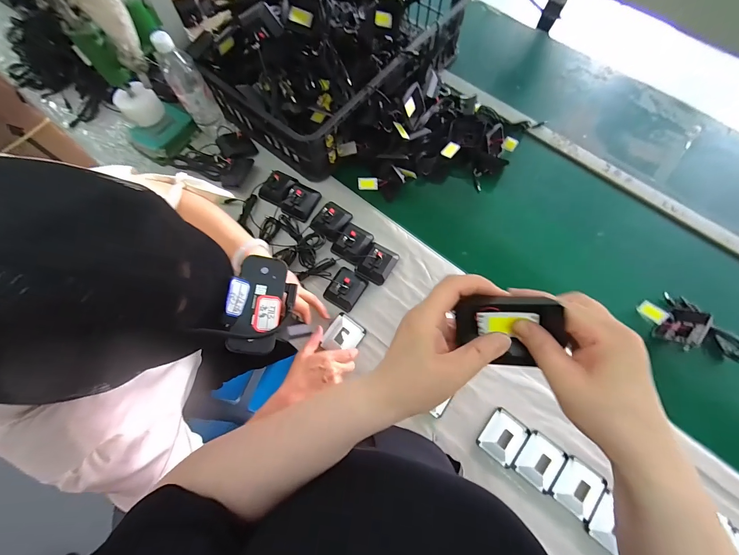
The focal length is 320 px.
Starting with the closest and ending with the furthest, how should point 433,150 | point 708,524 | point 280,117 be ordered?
point 708,524 < point 280,117 < point 433,150

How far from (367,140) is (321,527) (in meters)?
0.72

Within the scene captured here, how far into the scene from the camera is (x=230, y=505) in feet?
0.79

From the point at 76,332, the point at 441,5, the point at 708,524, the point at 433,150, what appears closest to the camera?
the point at 708,524

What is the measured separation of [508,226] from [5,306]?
86.4 cm

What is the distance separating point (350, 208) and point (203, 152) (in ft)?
1.29

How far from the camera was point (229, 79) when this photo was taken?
745 mm

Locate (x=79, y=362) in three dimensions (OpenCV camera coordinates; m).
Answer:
(-0.243, 0.070, 0.265)

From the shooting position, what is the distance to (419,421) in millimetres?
588

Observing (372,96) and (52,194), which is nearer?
(52,194)

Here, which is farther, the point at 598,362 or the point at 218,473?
the point at 218,473

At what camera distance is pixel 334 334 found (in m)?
0.63

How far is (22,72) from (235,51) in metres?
0.79

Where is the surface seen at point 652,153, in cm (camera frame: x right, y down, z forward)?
(69.0, -30.3, 77.4)

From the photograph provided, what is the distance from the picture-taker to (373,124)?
2.377ft

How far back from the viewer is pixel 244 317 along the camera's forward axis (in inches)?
13.05

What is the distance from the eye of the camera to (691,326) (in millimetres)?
613

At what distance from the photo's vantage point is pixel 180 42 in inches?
28.16

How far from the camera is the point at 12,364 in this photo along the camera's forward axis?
8.96 inches

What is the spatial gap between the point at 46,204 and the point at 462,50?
45.47 inches

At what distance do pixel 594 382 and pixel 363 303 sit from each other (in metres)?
0.47

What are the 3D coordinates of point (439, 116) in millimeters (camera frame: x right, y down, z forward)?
(171, -394, 773)

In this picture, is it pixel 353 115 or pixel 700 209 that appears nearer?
pixel 353 115
